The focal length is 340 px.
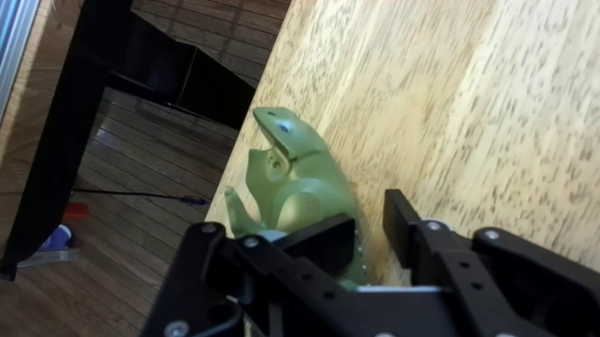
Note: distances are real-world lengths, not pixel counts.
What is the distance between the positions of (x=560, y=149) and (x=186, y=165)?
115.5cm

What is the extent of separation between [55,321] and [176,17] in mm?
1257

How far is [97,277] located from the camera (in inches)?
50.73

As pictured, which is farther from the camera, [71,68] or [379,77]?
[71,68]

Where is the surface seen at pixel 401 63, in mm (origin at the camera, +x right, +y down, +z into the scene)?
(51, -55, 175)

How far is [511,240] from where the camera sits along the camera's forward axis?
0.119 metres

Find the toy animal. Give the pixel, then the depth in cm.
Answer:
(320, 180), 15.9 cm

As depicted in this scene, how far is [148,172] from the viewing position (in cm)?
123.7

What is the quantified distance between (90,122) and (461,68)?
0.413 m

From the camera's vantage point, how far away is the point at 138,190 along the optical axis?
1.244 metres

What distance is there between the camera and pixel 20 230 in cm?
38.1

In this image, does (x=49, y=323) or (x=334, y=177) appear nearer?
(x=334, y=177)

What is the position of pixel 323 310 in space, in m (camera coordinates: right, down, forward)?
(0.005, 0.033, 0.081)

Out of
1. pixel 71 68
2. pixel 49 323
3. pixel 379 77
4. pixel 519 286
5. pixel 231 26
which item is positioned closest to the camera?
pixel 519 286

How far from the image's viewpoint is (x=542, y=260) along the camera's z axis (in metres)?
0.114

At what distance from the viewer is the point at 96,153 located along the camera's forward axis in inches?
52.10

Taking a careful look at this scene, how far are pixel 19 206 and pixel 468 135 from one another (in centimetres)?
44.0

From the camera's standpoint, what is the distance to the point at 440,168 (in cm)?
16.6
